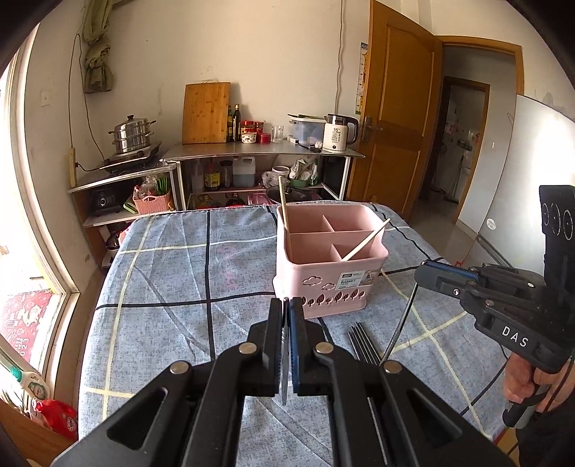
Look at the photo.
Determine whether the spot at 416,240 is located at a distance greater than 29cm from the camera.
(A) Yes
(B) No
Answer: A
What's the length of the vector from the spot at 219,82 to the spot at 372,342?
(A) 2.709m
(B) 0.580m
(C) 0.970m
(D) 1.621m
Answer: D
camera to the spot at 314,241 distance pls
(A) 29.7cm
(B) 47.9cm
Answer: A
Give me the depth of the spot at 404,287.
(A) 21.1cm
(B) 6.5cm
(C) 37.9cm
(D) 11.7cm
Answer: C
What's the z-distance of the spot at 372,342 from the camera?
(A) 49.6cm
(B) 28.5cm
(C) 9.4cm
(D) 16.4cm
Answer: B
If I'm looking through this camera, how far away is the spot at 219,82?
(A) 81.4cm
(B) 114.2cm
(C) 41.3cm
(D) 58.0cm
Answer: B
